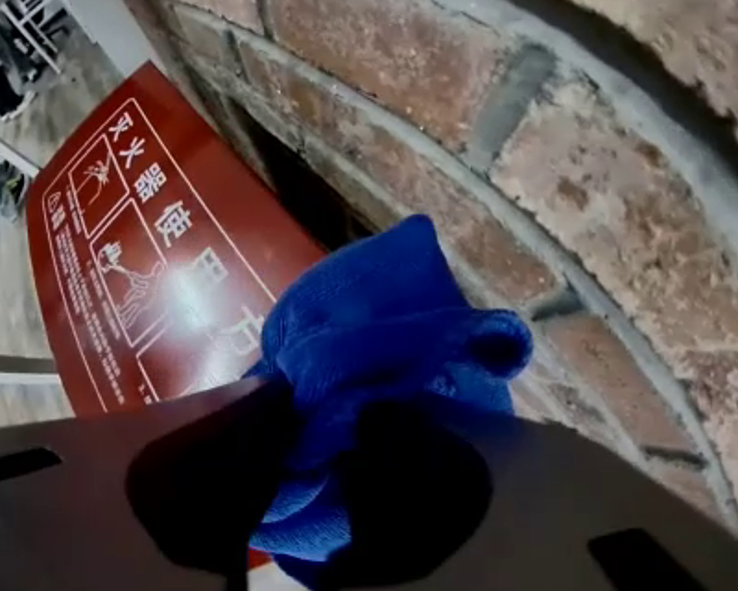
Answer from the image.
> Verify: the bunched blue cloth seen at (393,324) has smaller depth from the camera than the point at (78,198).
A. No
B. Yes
B.
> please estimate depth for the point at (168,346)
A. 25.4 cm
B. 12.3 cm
B.
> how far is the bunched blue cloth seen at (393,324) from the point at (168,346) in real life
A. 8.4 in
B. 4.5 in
B.
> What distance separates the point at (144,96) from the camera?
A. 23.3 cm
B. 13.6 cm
B.
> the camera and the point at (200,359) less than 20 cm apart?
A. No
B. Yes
B.
